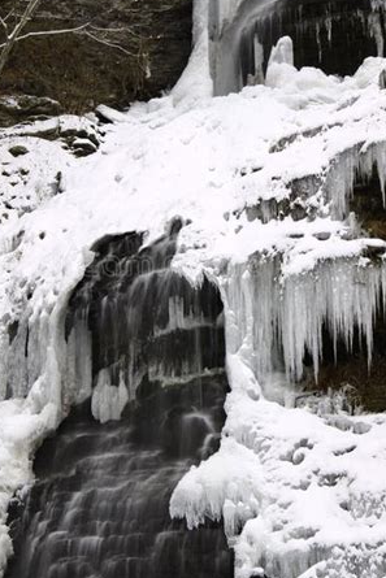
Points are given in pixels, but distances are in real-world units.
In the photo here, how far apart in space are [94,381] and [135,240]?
4.97ft

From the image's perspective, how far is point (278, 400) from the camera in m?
8.93

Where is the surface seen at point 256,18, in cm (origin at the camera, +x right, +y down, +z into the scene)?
(98, -417, 1586)

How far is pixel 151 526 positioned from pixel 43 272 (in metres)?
3.88

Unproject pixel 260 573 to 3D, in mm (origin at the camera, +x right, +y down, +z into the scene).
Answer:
(498, 2103, 7744)

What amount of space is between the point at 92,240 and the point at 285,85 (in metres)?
4.29

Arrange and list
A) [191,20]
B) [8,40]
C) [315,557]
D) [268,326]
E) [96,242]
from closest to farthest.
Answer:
[315,557]
[268,326]
[96,242]
[8,40]
[191,20]

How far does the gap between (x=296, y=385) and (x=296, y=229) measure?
1.43 metres

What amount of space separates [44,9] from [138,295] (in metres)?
8.52

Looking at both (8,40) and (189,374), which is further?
(8,40)

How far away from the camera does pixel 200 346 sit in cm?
959

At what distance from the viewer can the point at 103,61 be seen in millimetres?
17263

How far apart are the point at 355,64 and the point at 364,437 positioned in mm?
8005

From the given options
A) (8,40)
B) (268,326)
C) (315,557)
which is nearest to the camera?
(315,557)

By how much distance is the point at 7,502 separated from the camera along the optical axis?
10.1 m

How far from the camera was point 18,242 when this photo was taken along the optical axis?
41.2 feet

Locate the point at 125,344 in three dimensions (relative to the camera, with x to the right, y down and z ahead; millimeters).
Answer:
(-664, 548, 10162)

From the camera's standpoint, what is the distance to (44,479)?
997 centimetres

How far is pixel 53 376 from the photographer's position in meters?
10.6

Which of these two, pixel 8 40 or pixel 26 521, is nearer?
pixel 26 521

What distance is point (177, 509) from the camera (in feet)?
27.6

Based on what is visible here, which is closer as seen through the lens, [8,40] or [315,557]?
[315,557]

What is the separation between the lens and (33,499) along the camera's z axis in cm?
989
